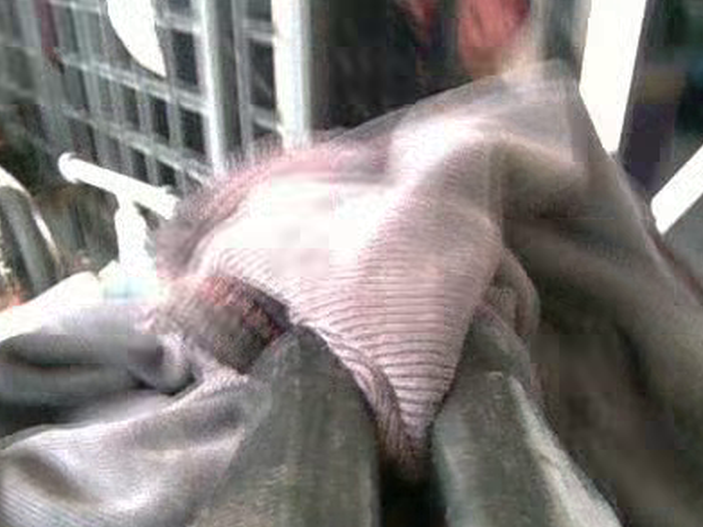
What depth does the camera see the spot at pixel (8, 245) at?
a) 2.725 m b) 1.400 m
b)
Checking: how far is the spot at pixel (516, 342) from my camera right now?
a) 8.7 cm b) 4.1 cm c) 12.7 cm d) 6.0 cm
a)
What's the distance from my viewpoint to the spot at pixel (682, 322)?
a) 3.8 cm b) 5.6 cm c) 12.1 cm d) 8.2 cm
c)
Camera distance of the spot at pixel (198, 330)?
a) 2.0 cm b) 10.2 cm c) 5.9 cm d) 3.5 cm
b)
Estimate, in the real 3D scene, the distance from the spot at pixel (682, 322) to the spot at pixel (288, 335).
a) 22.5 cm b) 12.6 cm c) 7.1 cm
c)
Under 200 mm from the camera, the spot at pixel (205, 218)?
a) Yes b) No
a)
